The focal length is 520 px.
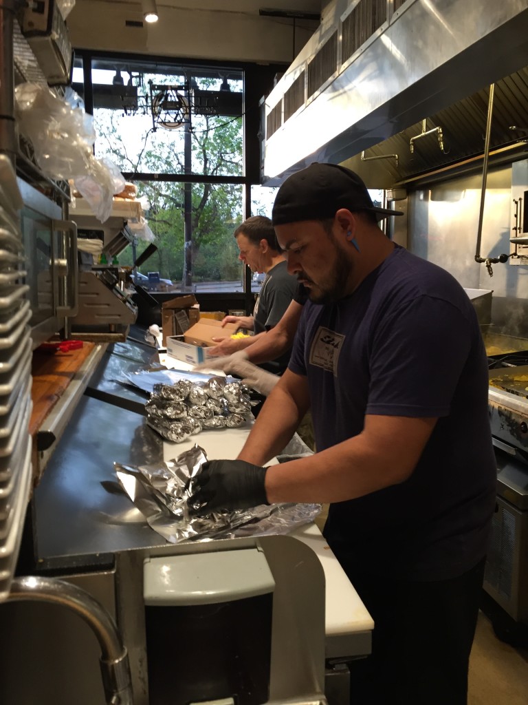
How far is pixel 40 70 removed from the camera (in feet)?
3.59

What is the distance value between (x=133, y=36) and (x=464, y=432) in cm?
532

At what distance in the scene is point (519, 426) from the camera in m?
2.10

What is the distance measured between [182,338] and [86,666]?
276 cm

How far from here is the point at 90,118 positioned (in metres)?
1.32

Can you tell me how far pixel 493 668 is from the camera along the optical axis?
2.05 m

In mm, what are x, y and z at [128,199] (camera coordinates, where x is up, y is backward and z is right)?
(845, -2865, -750)

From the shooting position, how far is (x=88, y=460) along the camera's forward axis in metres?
1.44

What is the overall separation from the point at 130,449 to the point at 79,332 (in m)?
0.41

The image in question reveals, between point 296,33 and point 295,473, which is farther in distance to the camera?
point 296,33

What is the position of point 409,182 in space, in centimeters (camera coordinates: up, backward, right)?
(129, -395, 111)

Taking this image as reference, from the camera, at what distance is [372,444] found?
1031mm

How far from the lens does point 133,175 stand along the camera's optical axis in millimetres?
5301

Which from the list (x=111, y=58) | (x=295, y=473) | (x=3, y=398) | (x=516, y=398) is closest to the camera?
(x=3, y=398)

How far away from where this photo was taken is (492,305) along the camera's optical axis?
10.5ft

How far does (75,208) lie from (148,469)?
163 centimetres

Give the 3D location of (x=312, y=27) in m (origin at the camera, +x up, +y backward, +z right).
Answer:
(3.28, -5.26, 0.49)

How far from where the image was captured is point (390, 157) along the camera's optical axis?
3.63 metres

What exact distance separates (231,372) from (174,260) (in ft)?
10.4

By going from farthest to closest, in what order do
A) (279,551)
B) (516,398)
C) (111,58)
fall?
(111,58)
(516,398)
(279,551)

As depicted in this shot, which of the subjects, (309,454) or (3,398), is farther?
(309,454)

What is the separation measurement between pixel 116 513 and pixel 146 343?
9.27 feet
